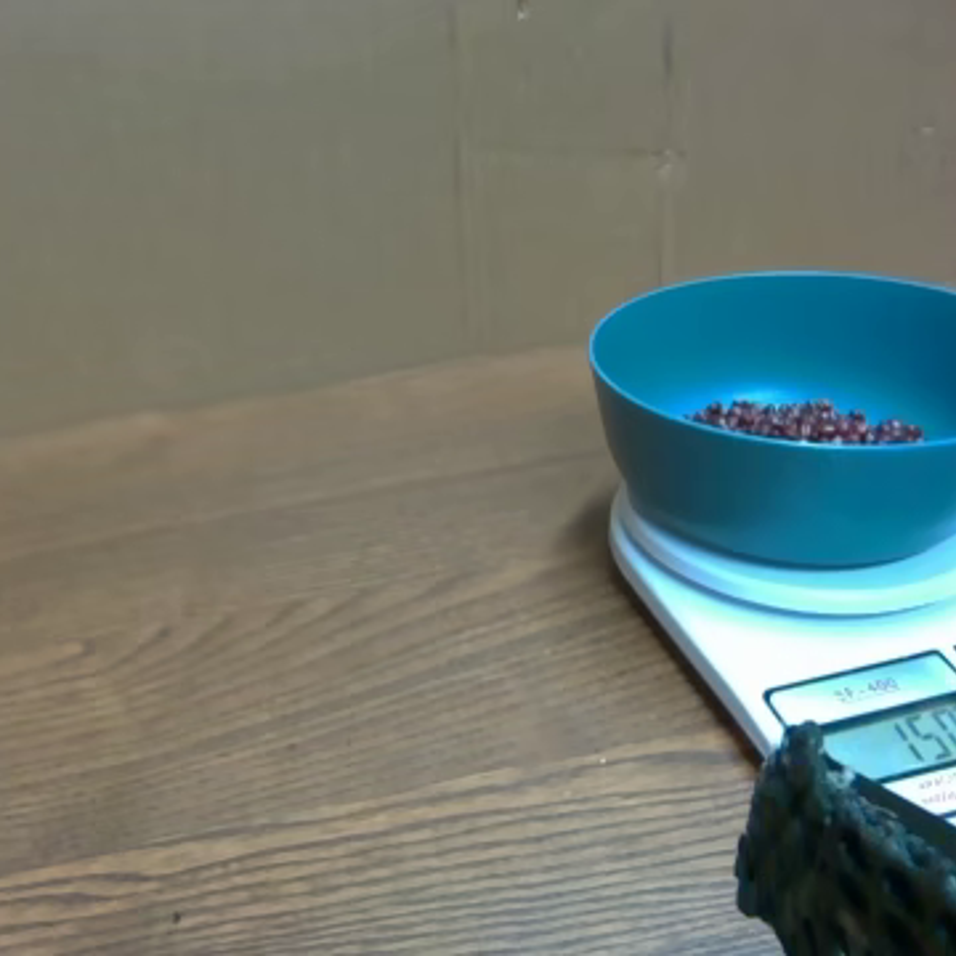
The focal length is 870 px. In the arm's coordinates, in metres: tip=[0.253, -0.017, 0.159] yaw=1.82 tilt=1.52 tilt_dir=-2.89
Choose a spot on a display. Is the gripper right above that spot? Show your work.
Display: pixel (930, 736)
Spot straight below the gripper: below the image
Gap right in the image ~ 0.170 m
Gap up in the image ~ 0.132 m
Image right, in the arm's axes = (cos(yaw), sin(yaw)) = (cos(1.82), sin(1.82)) = (-0.247, 0.969)
Image up, in the arm's axes = (-sin(yaw), cos(yaw)) = (-0.969, -0.247)
Move = gap right * image right + gap up * image up = 0.170 * (-0.247, 0.969) + 0.132 * (-0.969, -0.247) = (-0.170, 0.132) m
Target = tip + move = (0.253, -0.017) + (-0.170, 0.132) = (0.083, 0.115) m
Distance to move = sqrt((-0.170)**2 + 0.132**2) = 0.215 m
Lined up (within 0.02 m)? 0.215 >= 0.02, so no
